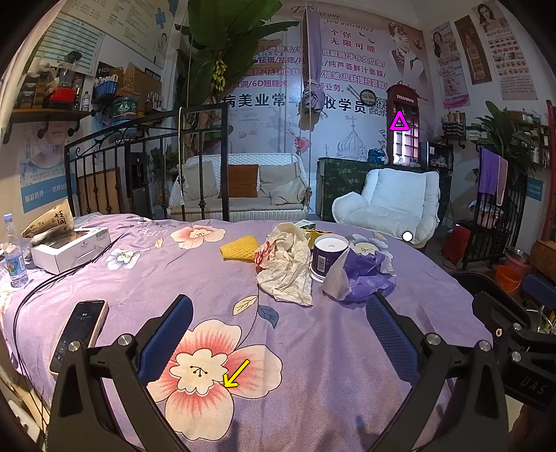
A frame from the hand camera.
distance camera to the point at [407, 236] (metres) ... 1.18
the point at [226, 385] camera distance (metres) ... 0.17
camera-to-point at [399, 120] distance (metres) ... 2.34
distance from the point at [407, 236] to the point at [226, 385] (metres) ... 1.33
